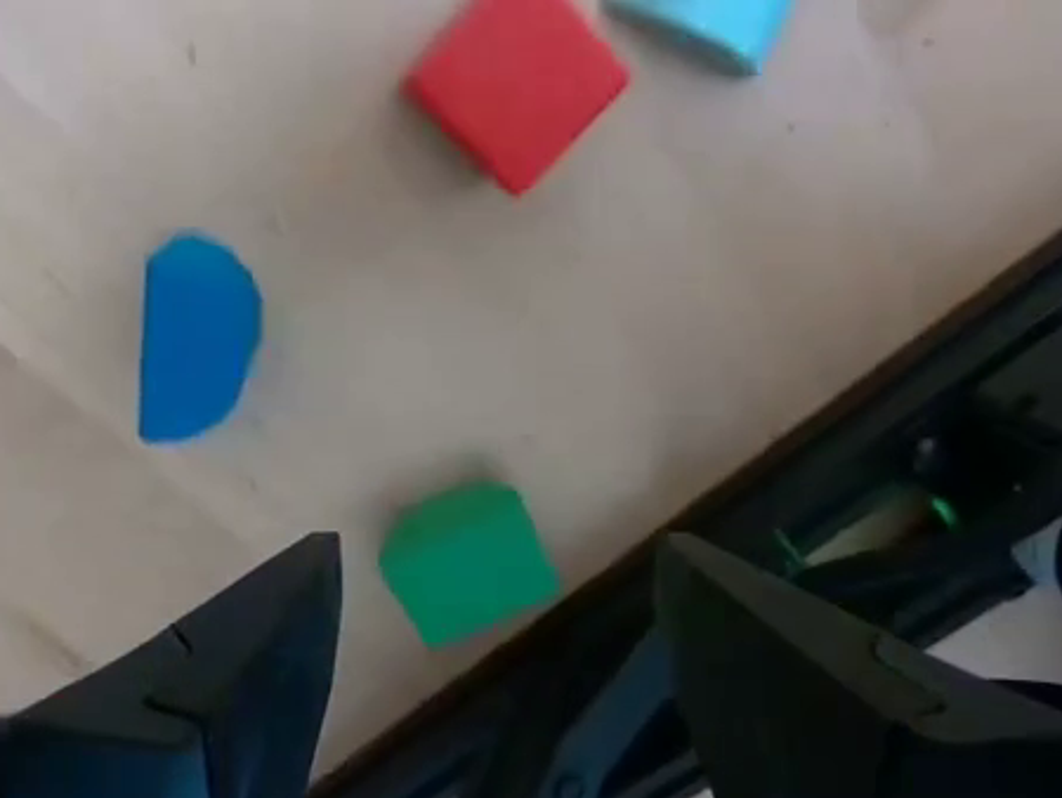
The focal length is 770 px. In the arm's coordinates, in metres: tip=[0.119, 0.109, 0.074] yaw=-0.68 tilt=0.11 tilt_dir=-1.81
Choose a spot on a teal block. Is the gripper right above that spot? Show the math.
Teal block: pixel (466, 567)
Where the gripper would land: (452, 350)
Gap right in the picture: about 0.002 m
Gap up in the picture: about -0.049 m
Picture right, in the arm's axes = (cos(yaw), sin(yaw)) = (cos(-0.68), sin(-0.68)) = (0.778, -0.629)
Picture up, in the arm's axes = (-sin(yaw), cos(yaw)) = (0.629, 0.778)
Move = gap right * picture right + gap up * picture up = 0.002 * (0.778, -0.629) + (-0.049) * (0.629, 0.778) = (-0.029, -0.039) m
Goal = tip + move = (0.119, 0.109) + (-0.029, -0.039) = (0.090, 0.070) m
Distance to move = sqrt((-0.029)^2 + (-0.039)^2) = 0.049 m
Lined up (within 0.02 m)? 0.049 >= 0.02, so no
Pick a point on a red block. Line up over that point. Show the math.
Red block: pixel (520, 74)
Where the gripper would land: (452, 350)
Gap right in the picture: about 0.008 m
Gap up in the picture: about 0.062 m
Picture right, in the arm's axes = (cos(yaw), sin(yaw)) = (cos(-0.68), sin(-0.68)) = (0.778, -0.629)
Picture up, in the arm's axes = (-sin(yaw), cos(yaw)) = (0.629, 0.778)
Move = gap right * picture right + gap up * picture up = 0.008 * (0.778, -0.629) + 0.062 * (0.629, 0.778) = (0.045, 0.043) m
Goal = tip + move = (0.119, 0.109) + (0.045, 0.043) = (0.164, 0.152) m
Distance to move = sqrt(0.045^2 + 0.043^2) = 0.062 m
Already lined up (within 0.02 m)? 0.062 >= 0.02, so no
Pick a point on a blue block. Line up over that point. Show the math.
Blue block: pixel (199, 282)
Where the gripper would land: (452, 350)
Gap right in the picture: about -0.052 m
Gap up in the picture: about 0.025 m
Picture right, in the arm's axes = (cos(yaw), sin(yaw)) = (cos(-0.68), sin(-0.68)) = (0.778, -0.629)
Picture up, in the arm's axes = (-sin(yaw), cos(yaw)) = (0.629, 0.778)
Move = gap right * picture right + gap up * picture up = -0.052 * (0.778, -0.629) + 0.025 * (0.629, 0.778) = (-0.025, 0.052) m
Goal = tip + move = (0.119, 0.109) + (-0.025, 0.052) = (0.094, 0.161) m
Distance to move = sqrt((-0.025)^2 + 0.052^2) = 0.058 m
Already lined up (within 0.02 m)? 0.058 >= 0.02, so no
